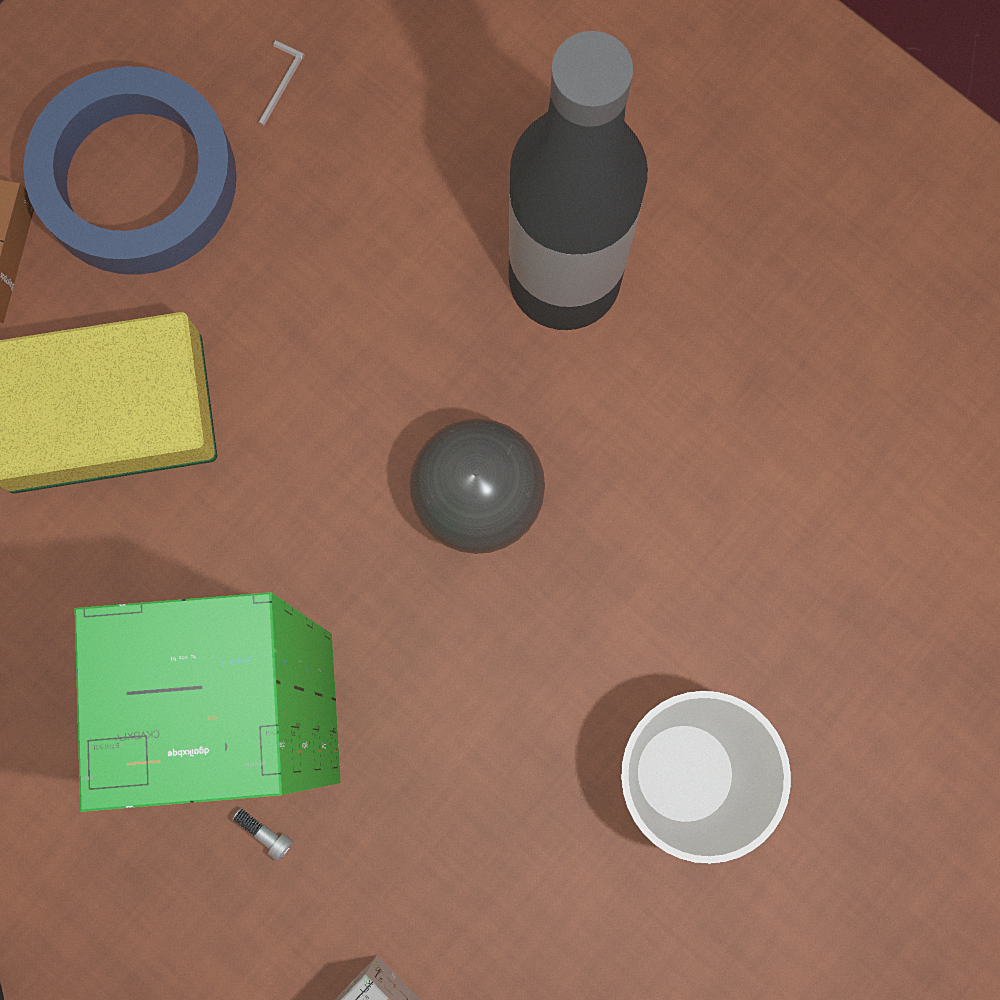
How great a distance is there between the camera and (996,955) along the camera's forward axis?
0.686 m

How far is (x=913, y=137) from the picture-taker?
2.495 ft

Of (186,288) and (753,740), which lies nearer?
(753,740)

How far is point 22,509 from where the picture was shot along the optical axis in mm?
725

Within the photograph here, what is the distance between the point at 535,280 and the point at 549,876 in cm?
29.2

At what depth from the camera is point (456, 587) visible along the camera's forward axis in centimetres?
71.8

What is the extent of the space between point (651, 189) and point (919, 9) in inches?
42.47

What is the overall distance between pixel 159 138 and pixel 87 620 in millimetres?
339

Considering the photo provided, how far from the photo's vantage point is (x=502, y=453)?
666 mm

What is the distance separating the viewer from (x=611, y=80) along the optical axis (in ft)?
1.702

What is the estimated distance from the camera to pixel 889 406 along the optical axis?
73.4 cm

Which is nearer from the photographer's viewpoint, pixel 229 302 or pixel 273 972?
pixel 273 972

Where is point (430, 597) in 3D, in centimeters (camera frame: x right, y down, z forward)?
(-3.5, 5.0, 71.7)

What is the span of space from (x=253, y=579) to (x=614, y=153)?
0.956 feet

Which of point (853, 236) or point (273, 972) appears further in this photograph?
point (853, 236)

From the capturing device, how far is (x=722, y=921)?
0.689 m

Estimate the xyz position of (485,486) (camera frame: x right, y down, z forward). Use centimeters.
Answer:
(-0.7, -0.6, 66.0)

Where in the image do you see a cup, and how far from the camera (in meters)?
(706, 777), 0.697 meters
